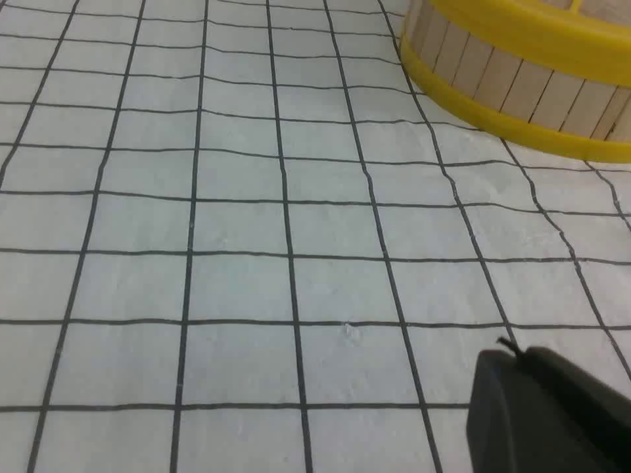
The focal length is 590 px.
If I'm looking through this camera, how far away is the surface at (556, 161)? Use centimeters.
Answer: 37.6 centimeters.
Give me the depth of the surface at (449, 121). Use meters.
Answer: 0.392 meters.
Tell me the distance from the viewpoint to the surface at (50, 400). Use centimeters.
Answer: 21.4 centimeters.
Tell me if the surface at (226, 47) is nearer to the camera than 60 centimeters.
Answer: Yes.
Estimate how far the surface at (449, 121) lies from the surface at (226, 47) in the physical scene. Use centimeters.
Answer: 16.5 centimeters.
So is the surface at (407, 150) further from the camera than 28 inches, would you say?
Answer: No.
